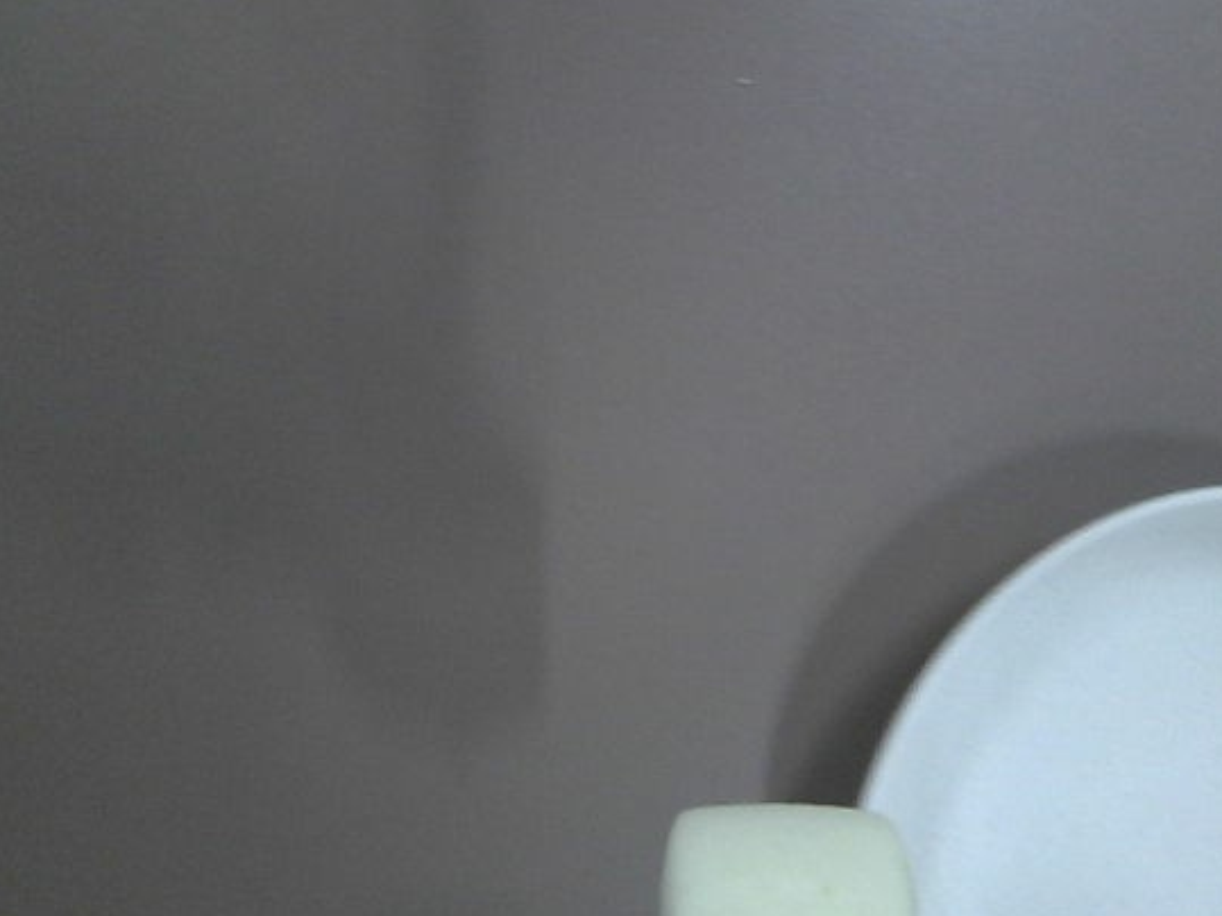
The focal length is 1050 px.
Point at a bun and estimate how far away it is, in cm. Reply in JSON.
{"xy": [792, 905], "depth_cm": 13.1}
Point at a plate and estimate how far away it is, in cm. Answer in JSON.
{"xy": [1182, 762], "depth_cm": 29.5}
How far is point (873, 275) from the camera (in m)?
0.273
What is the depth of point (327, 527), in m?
0.249
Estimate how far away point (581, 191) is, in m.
0.257
